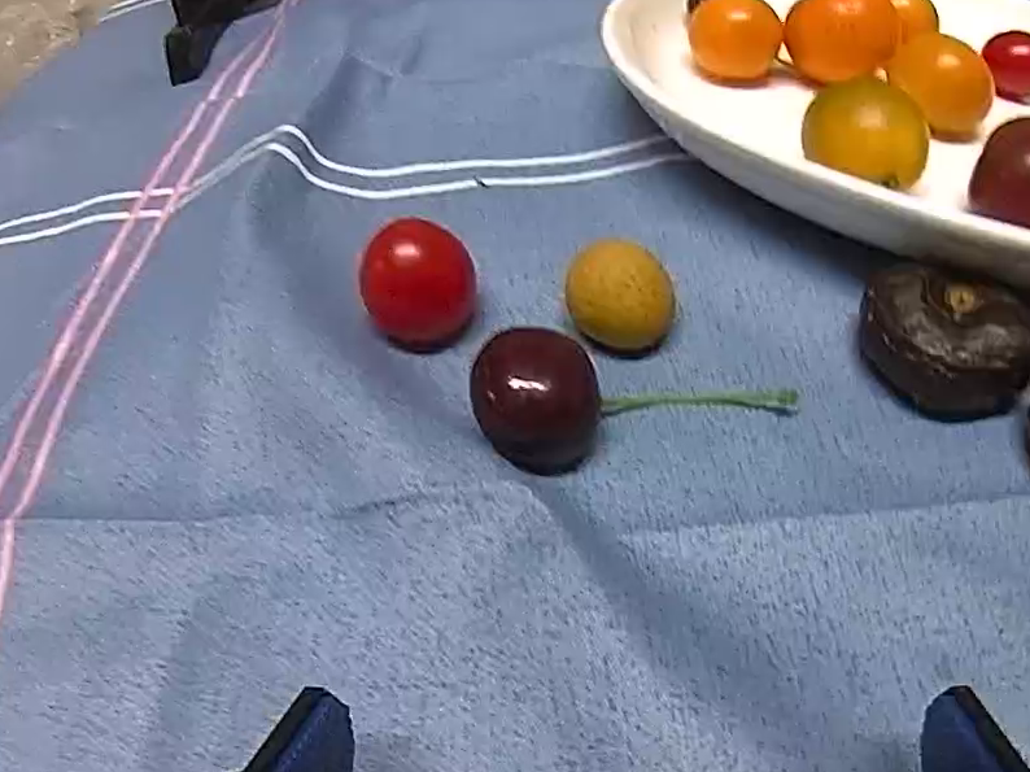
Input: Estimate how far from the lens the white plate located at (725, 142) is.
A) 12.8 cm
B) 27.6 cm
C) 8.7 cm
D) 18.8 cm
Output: D
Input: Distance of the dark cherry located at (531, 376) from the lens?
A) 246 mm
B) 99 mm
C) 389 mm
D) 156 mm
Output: D
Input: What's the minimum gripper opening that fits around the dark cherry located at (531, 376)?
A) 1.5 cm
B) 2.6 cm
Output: B
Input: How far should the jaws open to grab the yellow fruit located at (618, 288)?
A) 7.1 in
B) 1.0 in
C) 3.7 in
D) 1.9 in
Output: B
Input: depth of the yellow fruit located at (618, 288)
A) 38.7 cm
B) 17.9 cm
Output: B
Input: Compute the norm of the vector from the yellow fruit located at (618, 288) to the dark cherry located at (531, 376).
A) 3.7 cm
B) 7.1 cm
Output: A
